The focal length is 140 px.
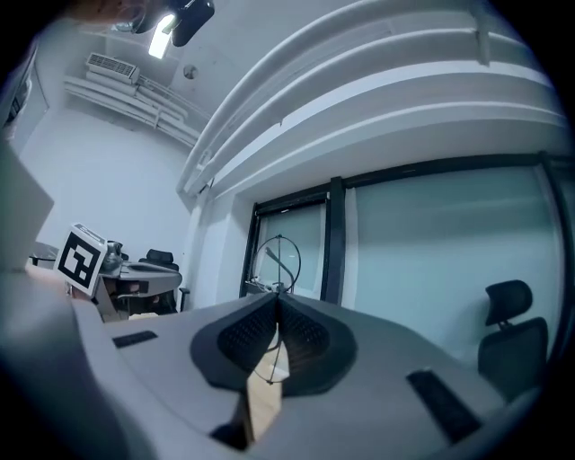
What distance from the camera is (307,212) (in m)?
1.131

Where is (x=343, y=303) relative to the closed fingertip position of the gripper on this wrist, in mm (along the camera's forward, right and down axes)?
(641, 389, 408)

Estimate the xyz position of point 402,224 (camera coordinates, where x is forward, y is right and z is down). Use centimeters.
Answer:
(64.2, 70.5, -3.3)

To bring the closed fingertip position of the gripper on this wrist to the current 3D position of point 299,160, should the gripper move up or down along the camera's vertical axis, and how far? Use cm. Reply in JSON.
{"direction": "up", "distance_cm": 51.6}

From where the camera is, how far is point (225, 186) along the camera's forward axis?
1.580m

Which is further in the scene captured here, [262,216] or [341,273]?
[262,216]

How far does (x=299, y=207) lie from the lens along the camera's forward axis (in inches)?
44.65

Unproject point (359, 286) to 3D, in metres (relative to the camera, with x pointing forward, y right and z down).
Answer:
(0.727, 0.470, 0.344)

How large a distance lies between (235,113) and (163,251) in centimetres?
190.5

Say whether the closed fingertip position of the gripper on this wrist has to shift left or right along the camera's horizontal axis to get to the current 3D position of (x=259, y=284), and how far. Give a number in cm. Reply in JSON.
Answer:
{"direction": "left", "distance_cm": 21.8}

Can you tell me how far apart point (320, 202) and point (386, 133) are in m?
0.626

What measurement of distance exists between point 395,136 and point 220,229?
5.213 feet

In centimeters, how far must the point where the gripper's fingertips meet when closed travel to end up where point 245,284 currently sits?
136.0

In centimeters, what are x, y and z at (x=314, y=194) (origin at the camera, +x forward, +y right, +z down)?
(102.7, 25.2, -27.7)

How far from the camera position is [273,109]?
0.638 meters

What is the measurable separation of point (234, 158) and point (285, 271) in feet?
4.072

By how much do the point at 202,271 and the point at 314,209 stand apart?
4.770 ft

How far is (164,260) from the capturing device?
140.2 centimetres

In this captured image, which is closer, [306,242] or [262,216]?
[306,242]

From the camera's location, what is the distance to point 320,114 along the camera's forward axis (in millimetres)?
660

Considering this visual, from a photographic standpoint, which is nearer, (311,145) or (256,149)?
(311,145)

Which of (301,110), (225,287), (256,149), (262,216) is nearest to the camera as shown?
(301,110)

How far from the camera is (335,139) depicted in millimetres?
684

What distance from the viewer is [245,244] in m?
1.404

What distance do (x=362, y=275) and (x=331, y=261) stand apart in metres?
0.217

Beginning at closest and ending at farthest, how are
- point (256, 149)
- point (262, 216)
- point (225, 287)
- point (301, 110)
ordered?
point (301, 110), point (256, 149), point (225, 287), point (262, 216)

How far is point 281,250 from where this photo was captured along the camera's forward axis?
4.022ft
